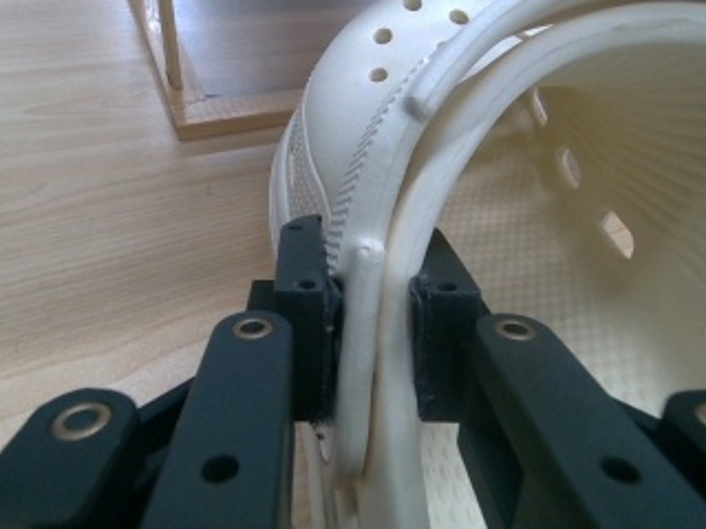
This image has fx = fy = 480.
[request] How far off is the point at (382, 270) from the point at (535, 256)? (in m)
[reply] Roughly 0.101 meters.
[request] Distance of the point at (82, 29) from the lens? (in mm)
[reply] Somewhere near 304 millimeters.
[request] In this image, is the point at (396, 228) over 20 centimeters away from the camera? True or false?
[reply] False
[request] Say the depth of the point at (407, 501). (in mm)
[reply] Looks like 75 millimeters.
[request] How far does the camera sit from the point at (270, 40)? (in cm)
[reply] Its depth is about 32.5 centimeters.
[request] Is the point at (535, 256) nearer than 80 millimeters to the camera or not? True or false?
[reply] False
